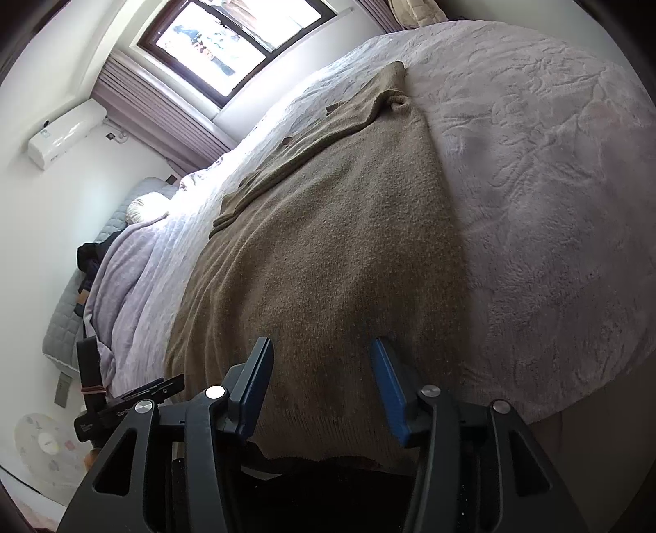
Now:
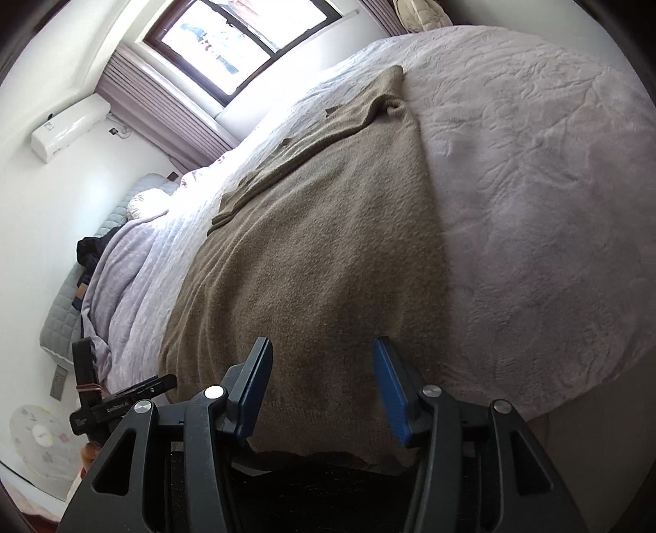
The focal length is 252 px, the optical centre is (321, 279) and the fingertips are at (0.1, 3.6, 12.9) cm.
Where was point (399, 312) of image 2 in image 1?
[419, 315]
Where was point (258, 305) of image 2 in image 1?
[267, 310]
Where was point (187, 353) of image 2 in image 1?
[194, 360]
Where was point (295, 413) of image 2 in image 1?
[310, 421]
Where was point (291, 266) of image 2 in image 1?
[301, 269]
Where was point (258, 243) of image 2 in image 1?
[265, 245]
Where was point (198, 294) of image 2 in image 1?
[203, 299]
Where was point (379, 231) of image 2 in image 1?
[395, 232]
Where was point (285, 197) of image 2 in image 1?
[290, 197]
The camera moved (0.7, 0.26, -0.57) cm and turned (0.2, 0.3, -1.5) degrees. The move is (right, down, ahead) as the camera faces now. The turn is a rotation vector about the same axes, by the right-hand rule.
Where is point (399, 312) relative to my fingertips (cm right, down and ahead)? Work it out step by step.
Match in image 1: (419, 315)
Lens distortion: too large to triangulate
Depth by eye ≈ 11.5 cm
Right of the camera ≈ 3.7 cm
Down from the camera ≈ 1.6 cm
Offset = (right, down, depth) - fingertips = (3.7, 1.6, 11.5) - (0.1, 3.6, 12.9) = (3.6, -2.0, -1.4) cm
Is that point where the fingertips would close? no
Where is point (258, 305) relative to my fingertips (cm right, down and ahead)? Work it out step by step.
Match in image 1: (267, 310)
Lens distortion: small
Without the rotation = (267, 310) rotated by (-0.2, -0.3, 1.5) degrees = (265, 309)
Disparity in x = 265 - 258 = 7 px, too small to triangulate
Depth by eye ≈ 18.2 cm
Right of the camera ≈ -4.7 cm
Down from the camera ≈ 1.9 cm
Offset = (right, down, depth) - fingertips = (-4.7, 1.9, 18.2) - (0.1, 3.6, 12.9) = (-4.8, -1.7, 5.3) cm
Is that point where the fingertips would close? no
